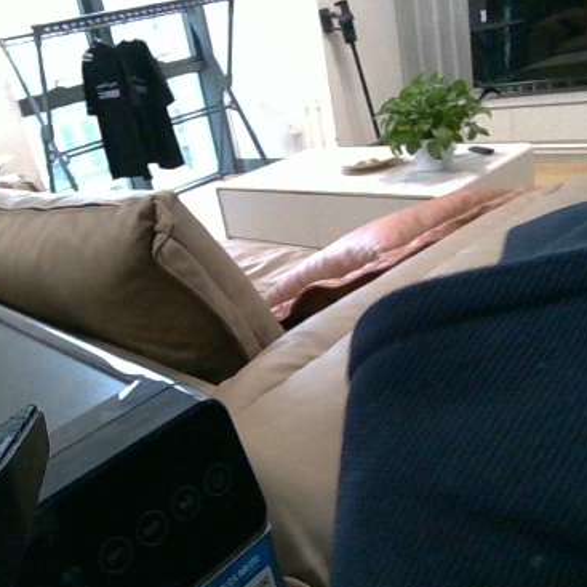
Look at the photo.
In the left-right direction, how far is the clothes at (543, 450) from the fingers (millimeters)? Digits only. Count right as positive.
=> 25
